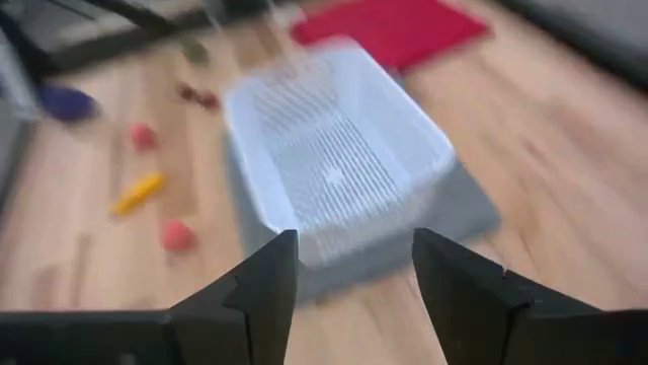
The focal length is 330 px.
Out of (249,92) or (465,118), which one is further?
(465,118)

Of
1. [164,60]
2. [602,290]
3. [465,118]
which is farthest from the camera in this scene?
[164,60]

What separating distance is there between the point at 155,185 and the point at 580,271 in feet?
1.376

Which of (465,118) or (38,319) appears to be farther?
(465,118)

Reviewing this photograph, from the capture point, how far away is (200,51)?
52.9 cm

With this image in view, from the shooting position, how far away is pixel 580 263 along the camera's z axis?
262 mm

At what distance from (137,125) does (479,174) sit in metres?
0.406

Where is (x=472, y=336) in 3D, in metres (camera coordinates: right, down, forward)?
(0.032, 0.033, 0.071)

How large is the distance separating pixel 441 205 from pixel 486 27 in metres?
0.310

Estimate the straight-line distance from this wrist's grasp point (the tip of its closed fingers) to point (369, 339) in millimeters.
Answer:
177

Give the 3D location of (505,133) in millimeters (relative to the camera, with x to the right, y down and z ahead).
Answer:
(195, -55, 352)

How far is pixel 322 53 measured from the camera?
343mm

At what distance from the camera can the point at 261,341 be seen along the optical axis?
65mm

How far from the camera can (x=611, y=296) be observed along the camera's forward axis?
0.245 meters

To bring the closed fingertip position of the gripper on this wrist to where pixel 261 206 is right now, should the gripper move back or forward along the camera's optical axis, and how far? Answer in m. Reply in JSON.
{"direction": "forward", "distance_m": 0.123}

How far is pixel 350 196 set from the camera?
326 mm

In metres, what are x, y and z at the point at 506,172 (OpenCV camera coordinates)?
(0.179, -0.011, 0.322)

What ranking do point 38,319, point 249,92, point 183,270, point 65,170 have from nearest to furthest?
point 38,319 < point 183,270 < point 249,92 < point 65,170

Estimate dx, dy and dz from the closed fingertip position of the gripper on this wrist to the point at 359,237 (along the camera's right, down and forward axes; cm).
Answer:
(1.8, 2.5, 15.7)

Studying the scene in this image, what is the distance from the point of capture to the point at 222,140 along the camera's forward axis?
0.410 m

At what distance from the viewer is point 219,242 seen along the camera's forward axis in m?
0.323

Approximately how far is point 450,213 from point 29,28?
730 mm

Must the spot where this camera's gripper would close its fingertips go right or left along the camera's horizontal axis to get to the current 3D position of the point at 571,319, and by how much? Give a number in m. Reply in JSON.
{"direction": "right", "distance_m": 0.025}

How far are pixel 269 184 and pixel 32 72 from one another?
0.503 m

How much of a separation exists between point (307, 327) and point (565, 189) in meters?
0.265

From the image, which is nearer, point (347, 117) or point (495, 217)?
point (495, 217)

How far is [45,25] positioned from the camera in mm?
633
